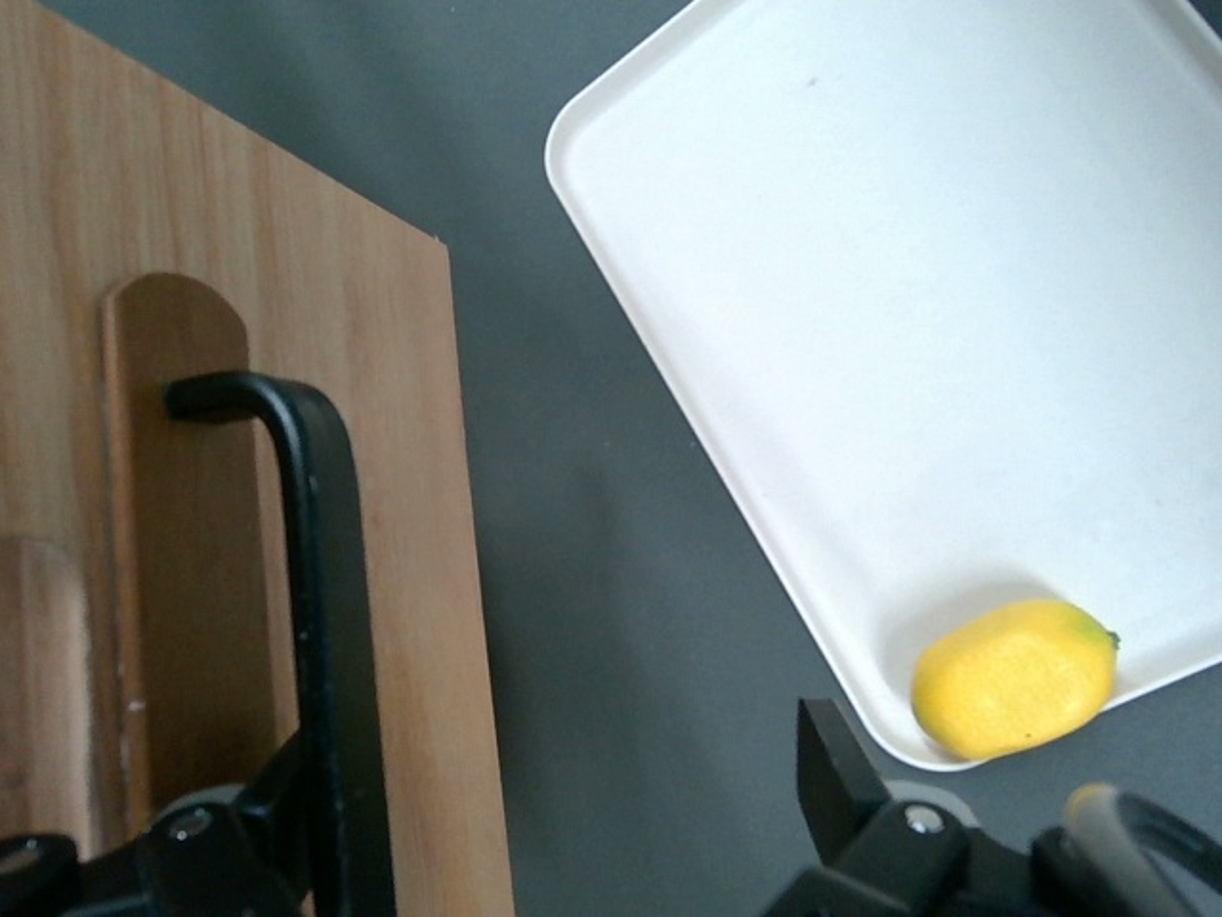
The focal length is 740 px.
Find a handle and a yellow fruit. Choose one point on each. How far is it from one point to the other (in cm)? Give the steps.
Handle: at (333, 640), depth ≈ 11.9 cm
Yellow fruit: at (1024, 673), depth ≈ 29.0 cm
Gap in the image plane ≈ 21.5 cm
Depth gap = 29.0 − 11.9 = 17.1 cm
Straight-line distance = √(gap in the image plane² + depth gap²) = √(21.5² + 17.1²) = 27.5 cm
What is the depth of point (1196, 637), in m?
0.30
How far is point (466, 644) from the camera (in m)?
0.24
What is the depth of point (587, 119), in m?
0.40
